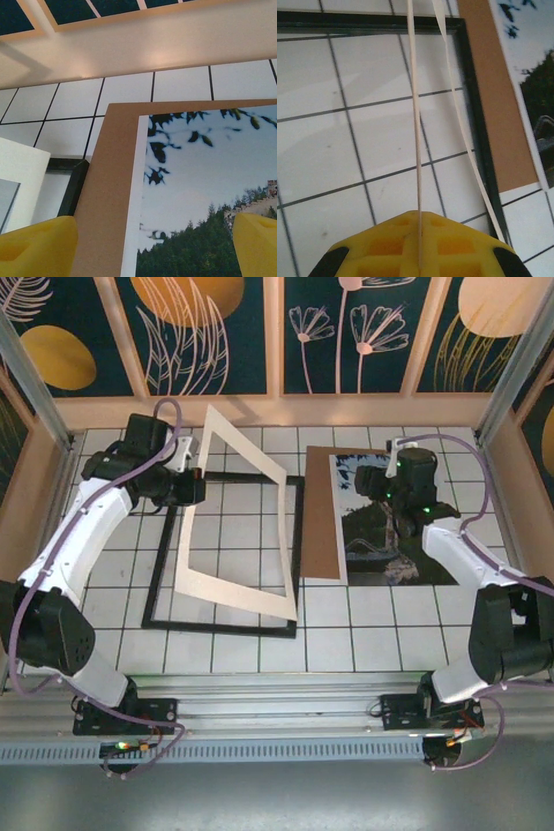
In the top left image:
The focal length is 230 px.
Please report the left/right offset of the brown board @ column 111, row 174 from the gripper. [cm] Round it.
Left: 6 cm
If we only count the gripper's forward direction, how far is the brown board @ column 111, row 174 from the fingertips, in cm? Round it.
Roughly 20 cm
